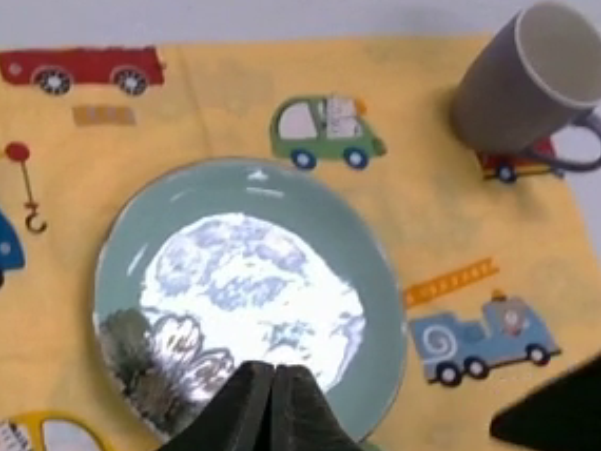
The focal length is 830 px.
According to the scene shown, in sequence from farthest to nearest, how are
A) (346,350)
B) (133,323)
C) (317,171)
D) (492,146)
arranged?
1. (492,146)
2. (317,171)
3. (346,350)
4. (133,323)

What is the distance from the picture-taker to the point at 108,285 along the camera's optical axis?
0.47m

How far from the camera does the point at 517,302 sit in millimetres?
593

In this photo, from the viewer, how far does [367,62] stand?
0.62 m

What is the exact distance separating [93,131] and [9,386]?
165 mm

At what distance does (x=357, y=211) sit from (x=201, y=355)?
14.2cm

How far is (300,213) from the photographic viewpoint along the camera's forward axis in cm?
53.9

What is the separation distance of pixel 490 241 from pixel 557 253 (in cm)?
6.1

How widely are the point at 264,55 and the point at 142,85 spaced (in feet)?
0.31

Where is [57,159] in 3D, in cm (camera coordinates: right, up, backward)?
(-14.5, 3.9, -49.7)

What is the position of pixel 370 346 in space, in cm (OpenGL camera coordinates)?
(4.4, -7.8, -52.2)

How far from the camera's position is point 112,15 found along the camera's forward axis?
1.811ft

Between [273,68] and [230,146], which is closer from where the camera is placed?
[230,146]

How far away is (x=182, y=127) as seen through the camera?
53.9 centimetres

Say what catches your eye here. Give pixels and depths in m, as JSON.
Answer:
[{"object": "mug", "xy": [534, 83], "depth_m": 0.542}]

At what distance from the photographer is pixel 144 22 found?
56.0 cm

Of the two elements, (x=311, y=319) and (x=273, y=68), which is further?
(x=273, y=68)

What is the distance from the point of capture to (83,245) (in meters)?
0.48
